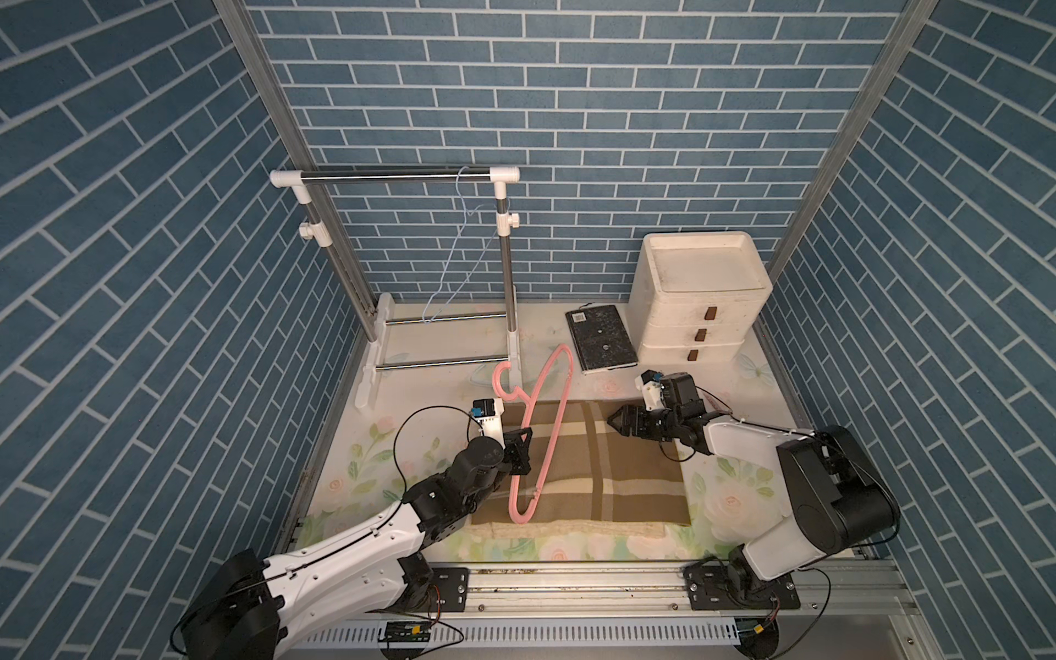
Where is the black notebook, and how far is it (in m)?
(602, 340), 1.112 m
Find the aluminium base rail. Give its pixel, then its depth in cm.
(493, 611), 73.4 cm
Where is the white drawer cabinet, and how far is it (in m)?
(697, 296), 0.904 m
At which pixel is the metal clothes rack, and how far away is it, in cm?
(377, 318), 114.2 cm
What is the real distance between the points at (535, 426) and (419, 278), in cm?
57.8
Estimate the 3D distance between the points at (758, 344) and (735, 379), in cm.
16.0
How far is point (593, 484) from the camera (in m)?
0.83
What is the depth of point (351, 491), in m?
0.87
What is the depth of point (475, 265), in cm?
90.8
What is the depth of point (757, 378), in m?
1.07
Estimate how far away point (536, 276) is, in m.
1.20
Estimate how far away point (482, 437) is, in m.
0.63
